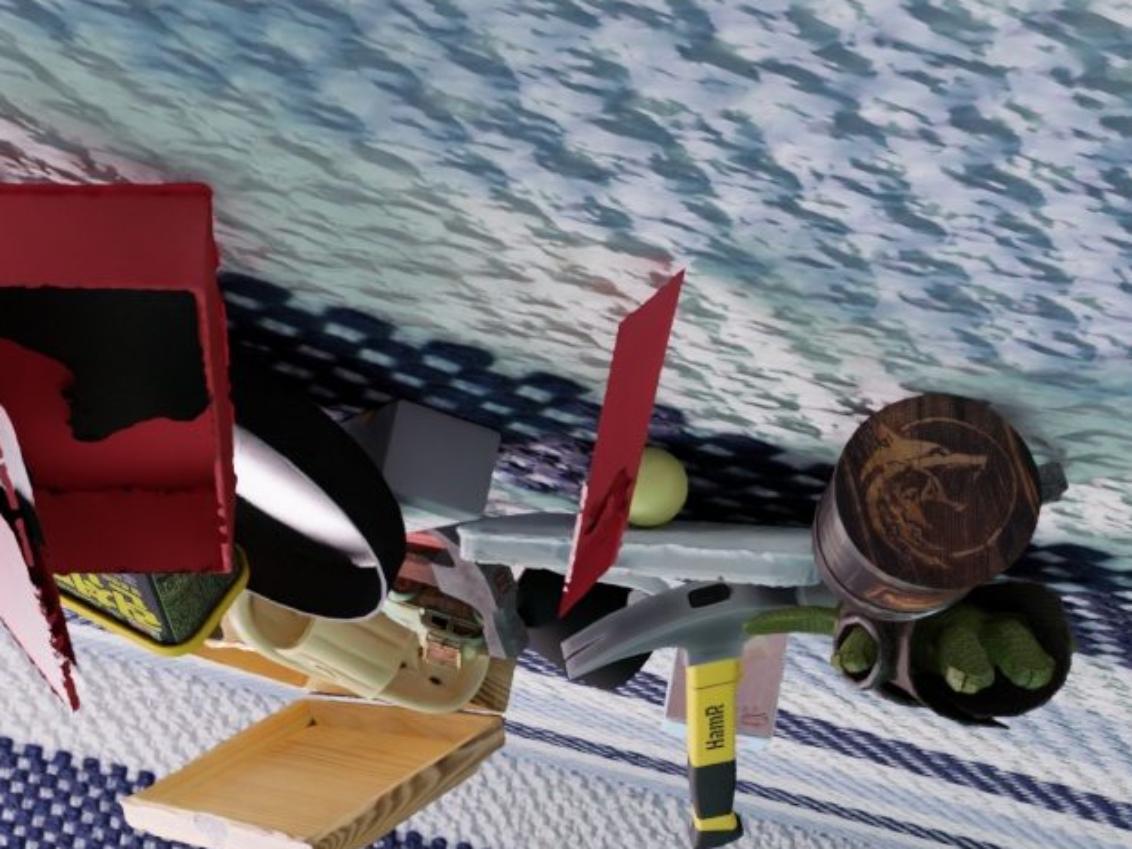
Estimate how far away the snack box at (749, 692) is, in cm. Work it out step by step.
Edges: (666, 692), (780, 692)
True size ≈ 8.3 cm
Apparent size = 780 − 666 = 114 px
Focal length ≈ 1660 px
Depth = focal length × true size ÷ apparent size = 1660 × 8.3 ÷ 114 = 120.9 cm
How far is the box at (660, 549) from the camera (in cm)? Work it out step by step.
Edges: (457, 537), (813, 560)
True size ≈ 19.4 cm
Apparent size = √((813 − 457)² + (560 − 537)²) = 357 px
Depth = focal length × true size ÷ apparent size = 1660 × 19.4 ÷ 357 = 90.2 cm
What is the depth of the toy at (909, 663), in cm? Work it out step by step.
Edges: (748, 632), (1058, 596)
True size ≈ 17.1 cm
Apparent size = √((1058 − 748)² + (632 − 596)²) = 312 px
Depth = focal length × true size ÷ apparent size = 1660 × 17.1 ÷ 312 = 91.0 cm
